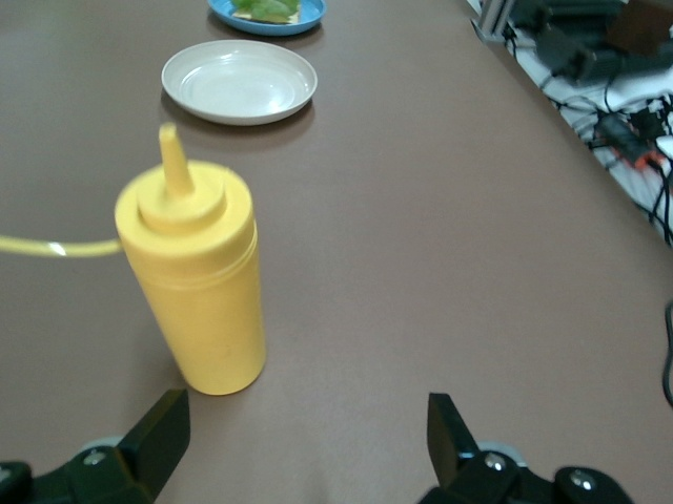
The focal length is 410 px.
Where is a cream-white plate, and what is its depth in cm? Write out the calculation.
Pixel: (242, 83)
Opposite edges: (162, 82), (317, 82)
Size in the image = 317 - 162 = 155 px
True size: about 19.8 cm
Depth = focal length * true size / size in the image = 410 * 19.8 / 155 = 52.4 cm
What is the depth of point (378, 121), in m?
0.54
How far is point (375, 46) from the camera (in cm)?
68.1
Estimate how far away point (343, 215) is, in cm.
42.0
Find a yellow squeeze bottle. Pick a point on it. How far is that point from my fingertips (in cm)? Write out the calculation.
Where the fingertips would meet: pixel (312, 401), depth: about 16.4 cm
Yellow squeeze bottle: pixel (183, 214), depth: about 16.8 cm
Forward = object depth - fingertip depth = 16.8 - 16.4 = 0.4 cm
Right of the fingertips: about -5.3 cm
Down from the fingertips: about -7.6 cm
Total distance = sqrt(forward^2 + right^2 + down^2) = sqrt(0.4^2 + (-5.3)^2 + (-7.6)^2) = 9.3 cm
